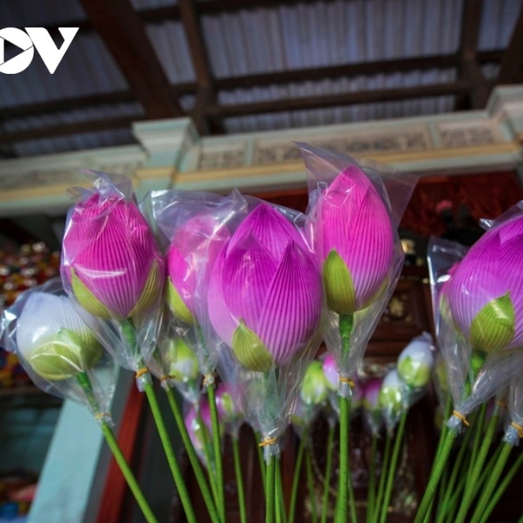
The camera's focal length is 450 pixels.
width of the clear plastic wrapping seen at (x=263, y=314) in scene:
3.2 inches
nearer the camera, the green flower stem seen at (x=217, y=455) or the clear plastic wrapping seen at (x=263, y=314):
The clear plastic wrapping
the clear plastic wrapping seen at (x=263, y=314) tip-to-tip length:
6.9 inches
